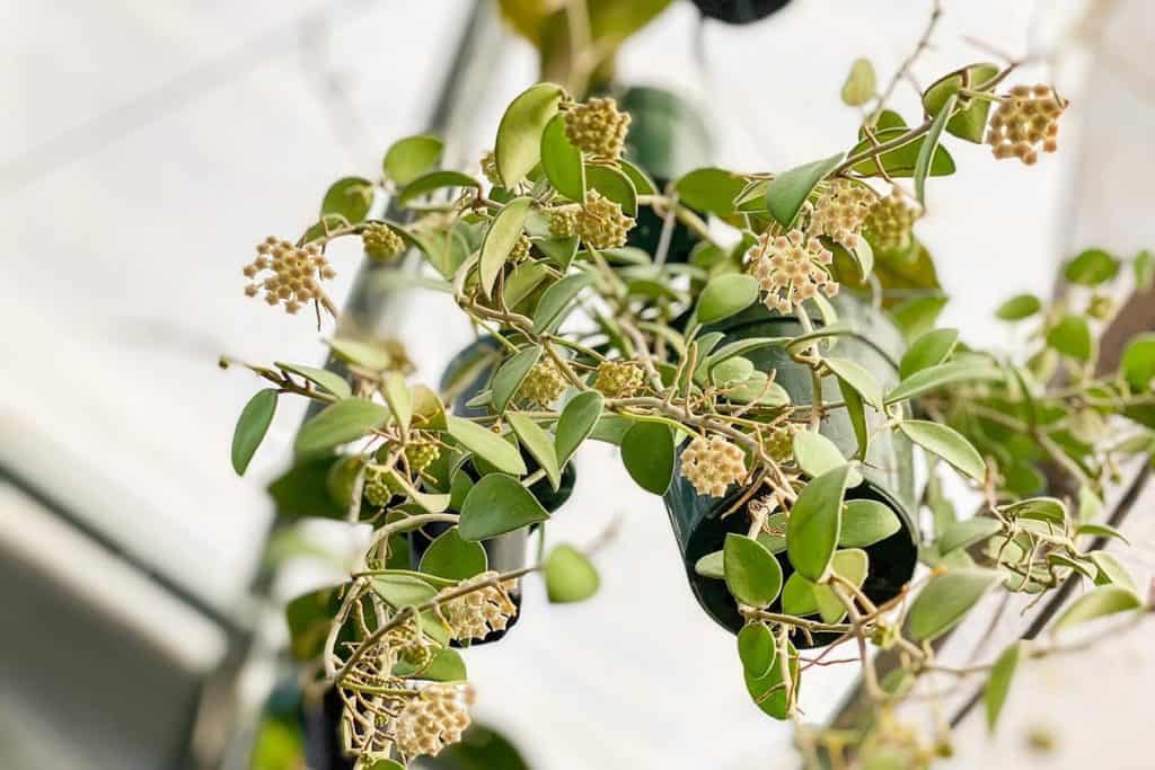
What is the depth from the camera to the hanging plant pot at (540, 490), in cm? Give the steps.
Edge pixels: (489, 335), (464, 644)
Real span across the line of sight: about 14.4 cm
Span in the image = sqrt((489 - 464)^2 + (644 - 335)^2) = 310 px
Focal length: about 3540 px
Distance = focal length * real span / span in the image = 3540 * 14.4 / 310 = 164.4 cm
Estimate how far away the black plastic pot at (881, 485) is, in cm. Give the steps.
Edge pixels: (796, 318), (796, 647)
Real span across the line of sight: about 14.9 cm
Span in the image = 647 - 318 = 329 px
Distance = focal length * real span / span in the image = 3540 * 14.9 / 329 = 160.3 cm
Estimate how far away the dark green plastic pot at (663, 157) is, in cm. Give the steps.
Edge pixels: (663, 88), (676, 263)
Real span across the line of sight: about 10.6 cm
Span in the image = sqrt((676 - 663)^2 + (263 - 88)^2) = 175 px
Distance = focal length * real span / span in the image = 3540 * 10.6 / 175 = 214.4 cm
